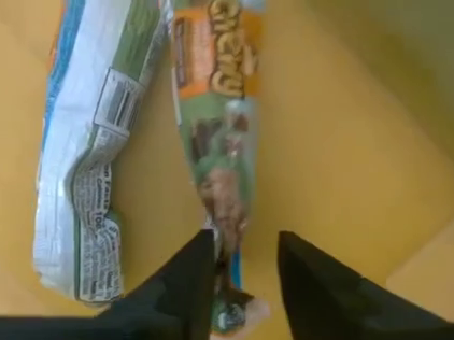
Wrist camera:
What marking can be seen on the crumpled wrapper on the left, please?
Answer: It has a black-and-white barcode printed on it.
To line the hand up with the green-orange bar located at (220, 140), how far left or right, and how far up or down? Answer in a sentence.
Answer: Correction is 0.3 inches to the left and 1.3 inches up.
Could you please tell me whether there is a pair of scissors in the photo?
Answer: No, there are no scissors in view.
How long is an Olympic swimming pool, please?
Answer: 50 metres
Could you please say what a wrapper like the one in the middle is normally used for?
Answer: Packaging a snack
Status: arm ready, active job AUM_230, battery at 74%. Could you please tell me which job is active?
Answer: AUM_230
